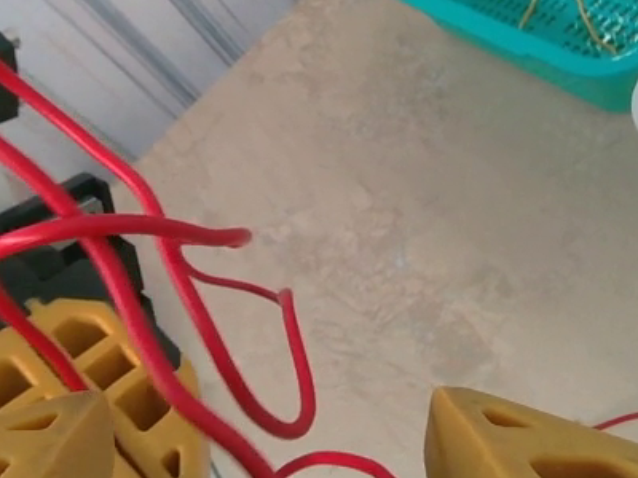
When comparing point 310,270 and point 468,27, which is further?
point 310,270

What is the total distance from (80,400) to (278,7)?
2.442 ft

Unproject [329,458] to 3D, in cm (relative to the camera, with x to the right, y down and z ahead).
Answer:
(0.6, 15.0, 44.6)

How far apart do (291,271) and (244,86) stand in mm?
242

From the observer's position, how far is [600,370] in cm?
40.3

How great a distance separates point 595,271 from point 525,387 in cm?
8.9

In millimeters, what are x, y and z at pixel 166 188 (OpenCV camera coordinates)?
(-163, -54, 659)

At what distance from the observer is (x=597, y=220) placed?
441 millimetres

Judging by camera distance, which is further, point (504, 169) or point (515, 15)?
point (515, 15)

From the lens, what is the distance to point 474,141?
51.2 cm

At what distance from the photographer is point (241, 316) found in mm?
545

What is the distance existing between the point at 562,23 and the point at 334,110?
0.681 ft

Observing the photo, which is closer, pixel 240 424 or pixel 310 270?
pixel 240 424

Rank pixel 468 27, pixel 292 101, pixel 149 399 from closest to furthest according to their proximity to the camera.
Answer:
pixel 149 399
pixel 468 27
pixel 292 101

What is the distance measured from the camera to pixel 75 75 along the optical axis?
2.206 feet

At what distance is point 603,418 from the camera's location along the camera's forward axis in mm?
393

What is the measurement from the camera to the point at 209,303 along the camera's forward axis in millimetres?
565

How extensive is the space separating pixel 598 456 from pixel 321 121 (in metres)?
0.54

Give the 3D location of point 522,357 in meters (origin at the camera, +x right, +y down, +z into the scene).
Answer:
(0.131, 0.076, 0.427)

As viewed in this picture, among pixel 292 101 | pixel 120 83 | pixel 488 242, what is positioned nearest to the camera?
pixel 488 242

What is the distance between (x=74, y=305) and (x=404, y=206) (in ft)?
1.28

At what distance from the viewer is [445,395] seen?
9.0 centimetres

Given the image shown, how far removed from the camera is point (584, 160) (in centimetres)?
46.3
